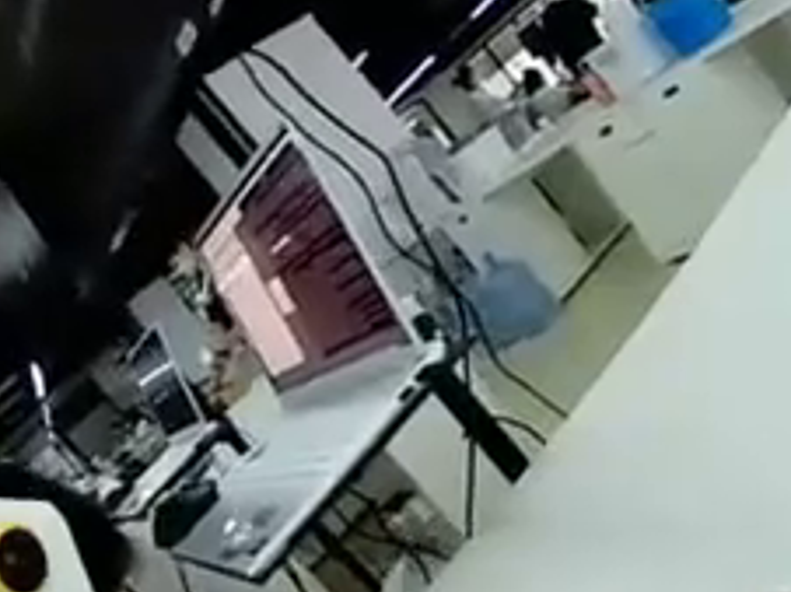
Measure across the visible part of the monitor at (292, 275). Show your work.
Actual size: about 21.5 cm
Opposite edges: (238, 189), (348, 363)
Size in the image = sqrt((348 - 238)^2 + (363 - 189)^2) = 206 px
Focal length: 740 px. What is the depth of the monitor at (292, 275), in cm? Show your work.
Depth = focal length * actual size / size in the image = 740 * 21.5 / 206 = 77.2 cm
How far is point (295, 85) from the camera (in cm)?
434.3
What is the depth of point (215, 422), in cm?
147.1
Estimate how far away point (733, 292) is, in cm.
63.8
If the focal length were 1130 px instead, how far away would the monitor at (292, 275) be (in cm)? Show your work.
Depth = focal length * actual size / size in the image = 1130 * 21.5 / 206 = 117.9 cm
